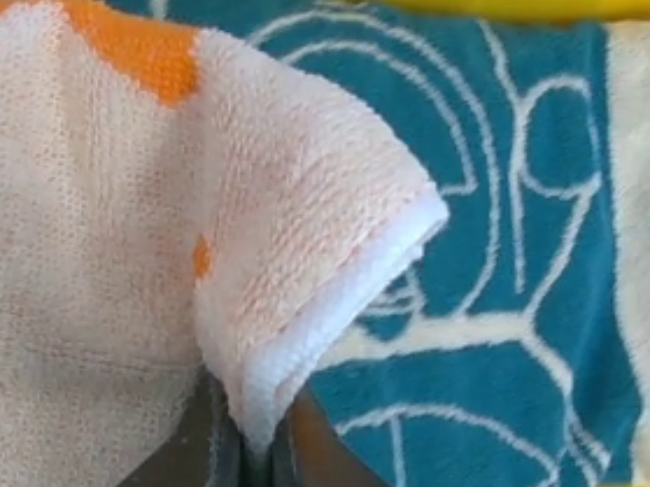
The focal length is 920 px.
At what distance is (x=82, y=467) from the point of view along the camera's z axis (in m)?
0.15

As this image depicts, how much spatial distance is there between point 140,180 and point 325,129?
3.5 centimetres

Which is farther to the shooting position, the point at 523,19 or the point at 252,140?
the point at 523,19

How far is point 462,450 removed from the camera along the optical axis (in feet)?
0.98

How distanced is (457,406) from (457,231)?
58mm

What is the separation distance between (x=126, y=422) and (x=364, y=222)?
2.36 inches

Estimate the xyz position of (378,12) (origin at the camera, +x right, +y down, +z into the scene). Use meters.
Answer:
(0.016, -0.072, 0.288)

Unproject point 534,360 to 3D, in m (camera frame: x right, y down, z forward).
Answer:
(0.074, 0.041, 0.327)

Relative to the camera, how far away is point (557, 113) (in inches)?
13.33

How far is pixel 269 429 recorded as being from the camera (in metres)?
0.11

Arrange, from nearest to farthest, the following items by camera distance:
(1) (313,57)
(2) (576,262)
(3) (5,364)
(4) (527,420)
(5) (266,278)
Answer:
(5) (266,278) < (3) (5,364) < (1) (313,57) < (4) (527,420) < (2) (576,262)

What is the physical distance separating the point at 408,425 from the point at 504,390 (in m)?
0.05

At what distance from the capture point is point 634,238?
0.36 metres

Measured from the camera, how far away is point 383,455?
27.6 centimetres

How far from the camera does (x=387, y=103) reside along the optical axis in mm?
289

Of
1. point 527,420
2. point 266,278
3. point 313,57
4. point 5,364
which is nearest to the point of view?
point 266,278

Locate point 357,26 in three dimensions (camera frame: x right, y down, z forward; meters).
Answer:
(0.010, -0.066, 0.282)

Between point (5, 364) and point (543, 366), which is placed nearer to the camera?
point (5, 364)

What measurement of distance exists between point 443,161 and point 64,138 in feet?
0.56

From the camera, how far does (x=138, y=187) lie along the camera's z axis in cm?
15.5

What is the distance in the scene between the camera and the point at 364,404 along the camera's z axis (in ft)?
0.89

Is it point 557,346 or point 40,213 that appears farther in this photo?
point 557,346

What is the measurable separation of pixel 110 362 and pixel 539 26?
0.24 meters
